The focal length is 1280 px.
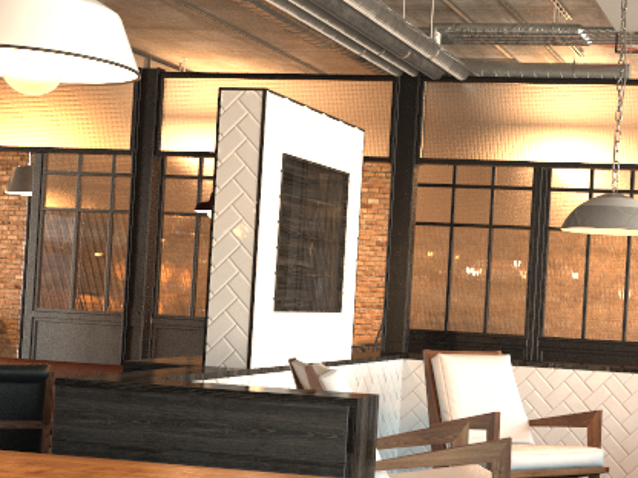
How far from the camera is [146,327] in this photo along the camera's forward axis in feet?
31.5

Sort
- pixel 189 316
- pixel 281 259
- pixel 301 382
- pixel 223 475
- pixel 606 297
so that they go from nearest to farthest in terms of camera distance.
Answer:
1. pixel 223 475
2. pixel 301 382
3. pixel 281 259
4. pixel 606 297
5. pixel 189 316

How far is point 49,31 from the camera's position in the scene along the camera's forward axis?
218 centimetres

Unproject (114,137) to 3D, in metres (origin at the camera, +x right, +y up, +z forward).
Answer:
(-1.45, 0.74, 9.77)

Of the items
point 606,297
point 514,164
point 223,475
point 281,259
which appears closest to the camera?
point 223,475

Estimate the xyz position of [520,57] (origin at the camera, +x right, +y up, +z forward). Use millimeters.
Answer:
(1574, 1417, 9877)

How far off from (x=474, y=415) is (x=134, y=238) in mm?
3922

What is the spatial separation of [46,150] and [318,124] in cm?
386

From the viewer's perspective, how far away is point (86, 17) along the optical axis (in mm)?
2227

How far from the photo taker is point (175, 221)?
10.7 m

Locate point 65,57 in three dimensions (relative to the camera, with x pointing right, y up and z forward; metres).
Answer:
(-0.45, 0.33, 2.49)

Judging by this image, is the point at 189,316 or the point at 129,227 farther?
the point at 189,316

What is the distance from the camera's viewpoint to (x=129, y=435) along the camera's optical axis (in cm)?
483

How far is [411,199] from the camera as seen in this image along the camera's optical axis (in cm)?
885

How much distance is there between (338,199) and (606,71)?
10.3ft

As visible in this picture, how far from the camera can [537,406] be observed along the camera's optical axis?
7725 millimetres

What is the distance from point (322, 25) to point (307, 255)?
1677mm

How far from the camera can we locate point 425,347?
389 inches

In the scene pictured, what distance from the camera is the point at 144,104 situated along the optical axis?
970 centimetres

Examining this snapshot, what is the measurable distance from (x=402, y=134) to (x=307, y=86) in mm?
795

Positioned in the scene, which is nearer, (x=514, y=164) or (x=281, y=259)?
(x=281, y=259)

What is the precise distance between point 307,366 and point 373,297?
29.3 feet
